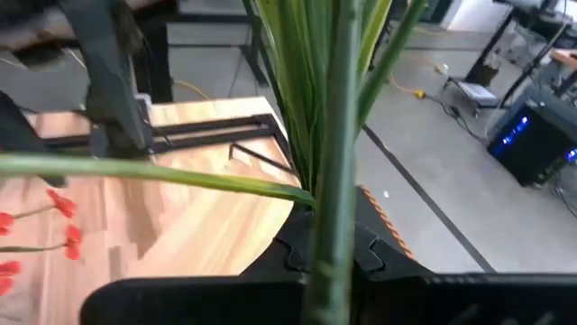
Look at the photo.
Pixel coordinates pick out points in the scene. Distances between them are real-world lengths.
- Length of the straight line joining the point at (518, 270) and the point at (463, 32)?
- Somewhere around 4.67 m.
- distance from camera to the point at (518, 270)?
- Its depth is about 1.77 m.
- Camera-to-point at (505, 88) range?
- Roughly 3.26 m from the viewpoint.
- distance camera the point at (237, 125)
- About 0.80 m from the camera.
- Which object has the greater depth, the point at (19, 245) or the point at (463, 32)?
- It's the point at (463, 32).
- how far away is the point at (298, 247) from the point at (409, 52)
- 4.39 m
